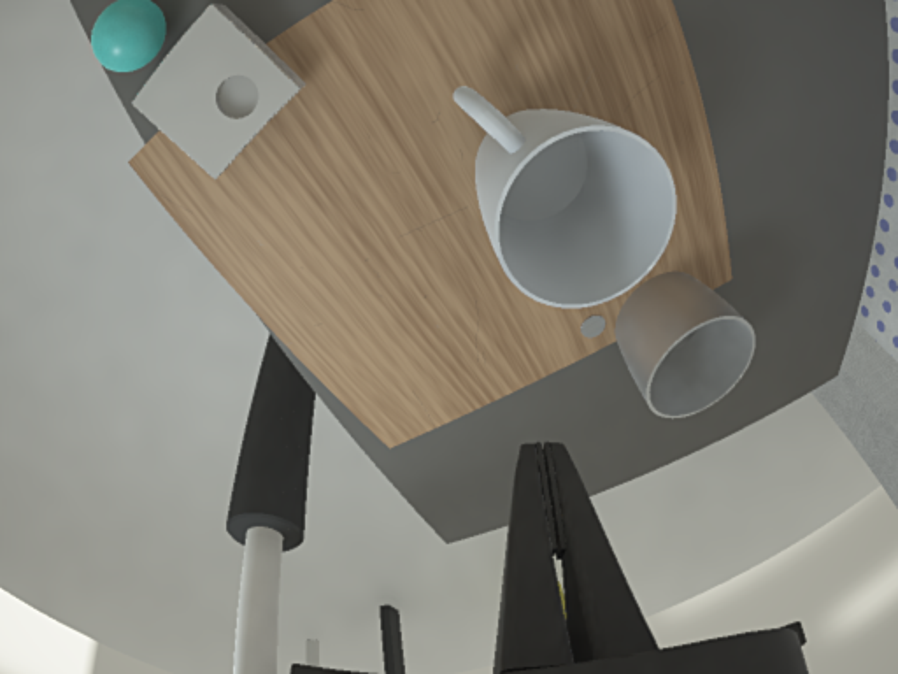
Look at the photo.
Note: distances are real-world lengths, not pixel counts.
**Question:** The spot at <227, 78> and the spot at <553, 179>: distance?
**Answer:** 20cm

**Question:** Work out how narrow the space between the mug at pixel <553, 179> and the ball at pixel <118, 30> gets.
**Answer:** 16cm

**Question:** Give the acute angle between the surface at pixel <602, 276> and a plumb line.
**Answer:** 2°

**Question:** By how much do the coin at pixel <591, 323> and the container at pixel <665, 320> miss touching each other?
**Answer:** 1cm

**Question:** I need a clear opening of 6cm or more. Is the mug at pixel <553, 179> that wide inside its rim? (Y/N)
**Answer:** Y

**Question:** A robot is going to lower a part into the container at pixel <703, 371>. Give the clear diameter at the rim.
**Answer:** 9cm

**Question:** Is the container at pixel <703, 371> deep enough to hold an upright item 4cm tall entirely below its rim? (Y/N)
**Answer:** Y

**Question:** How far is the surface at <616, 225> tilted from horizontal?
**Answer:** 85°

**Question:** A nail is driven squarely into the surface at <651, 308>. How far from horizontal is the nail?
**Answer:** 5°

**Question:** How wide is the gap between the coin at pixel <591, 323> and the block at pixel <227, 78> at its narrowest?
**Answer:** 26cm

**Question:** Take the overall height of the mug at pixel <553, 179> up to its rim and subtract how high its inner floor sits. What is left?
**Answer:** 9cm

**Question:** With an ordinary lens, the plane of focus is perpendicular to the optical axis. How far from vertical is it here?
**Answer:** 52°

